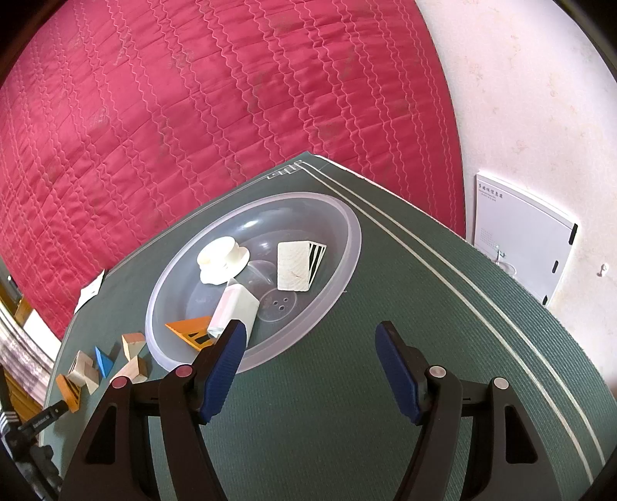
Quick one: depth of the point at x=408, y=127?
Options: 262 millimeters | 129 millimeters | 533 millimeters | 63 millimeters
533 millimeters
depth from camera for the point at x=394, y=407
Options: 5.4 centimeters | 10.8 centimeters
10.8 centimeters
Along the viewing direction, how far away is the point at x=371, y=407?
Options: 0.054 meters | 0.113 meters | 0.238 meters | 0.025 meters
0.113 meters
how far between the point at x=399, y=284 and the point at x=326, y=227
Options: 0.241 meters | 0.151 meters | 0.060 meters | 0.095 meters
0.095 meters
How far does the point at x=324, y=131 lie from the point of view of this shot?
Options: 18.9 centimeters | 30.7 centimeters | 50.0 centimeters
50.0 centimeters
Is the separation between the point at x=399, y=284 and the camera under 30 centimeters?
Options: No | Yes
Yes
